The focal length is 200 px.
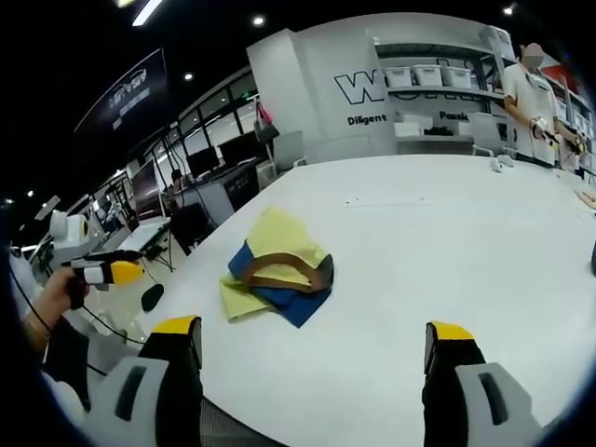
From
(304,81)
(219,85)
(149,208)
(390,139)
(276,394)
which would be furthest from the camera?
(219,85)

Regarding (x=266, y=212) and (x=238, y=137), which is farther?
(x=238, y=137)

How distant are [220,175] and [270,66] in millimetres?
1698

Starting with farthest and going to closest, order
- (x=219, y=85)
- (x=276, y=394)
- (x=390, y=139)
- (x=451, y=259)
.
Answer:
(x=219, y=85), (x=390, y=139), (x=451, y=259), (x=276, y=394)

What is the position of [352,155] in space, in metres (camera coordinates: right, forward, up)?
(0.279, 1.168, 0.501)

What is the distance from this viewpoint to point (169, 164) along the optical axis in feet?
14.25

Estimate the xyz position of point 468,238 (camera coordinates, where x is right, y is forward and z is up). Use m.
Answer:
(0.342, 0.319, -0.012)

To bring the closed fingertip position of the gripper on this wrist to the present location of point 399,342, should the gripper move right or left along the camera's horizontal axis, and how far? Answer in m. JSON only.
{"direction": "right", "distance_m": 0.109}

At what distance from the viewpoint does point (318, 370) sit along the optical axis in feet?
0.70

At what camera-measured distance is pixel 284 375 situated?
8.44 inches

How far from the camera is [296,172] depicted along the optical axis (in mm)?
1100

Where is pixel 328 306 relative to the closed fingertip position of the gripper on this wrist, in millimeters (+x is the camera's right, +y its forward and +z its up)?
(20, 174, -63)

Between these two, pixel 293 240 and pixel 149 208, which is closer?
pixel 293 240

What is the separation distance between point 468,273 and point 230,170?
2512mm

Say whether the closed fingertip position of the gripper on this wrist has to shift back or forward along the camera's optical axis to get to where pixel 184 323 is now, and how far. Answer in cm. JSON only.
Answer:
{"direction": "back", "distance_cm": 4.3}

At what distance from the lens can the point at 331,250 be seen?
424mm

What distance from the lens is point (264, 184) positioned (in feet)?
7.98

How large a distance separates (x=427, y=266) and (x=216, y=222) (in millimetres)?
2549

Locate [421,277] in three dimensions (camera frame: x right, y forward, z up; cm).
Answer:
(19.1, 29.1, -7.6)

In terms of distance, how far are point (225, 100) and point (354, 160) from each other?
3594mm

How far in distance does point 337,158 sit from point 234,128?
3218 mm

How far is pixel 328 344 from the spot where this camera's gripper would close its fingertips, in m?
0.15

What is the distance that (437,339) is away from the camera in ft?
0.23

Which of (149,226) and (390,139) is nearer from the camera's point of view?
(149,226)

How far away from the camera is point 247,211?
2.516 ft

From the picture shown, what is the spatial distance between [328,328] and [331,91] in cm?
282.9

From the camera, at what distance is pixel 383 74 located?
1.39m
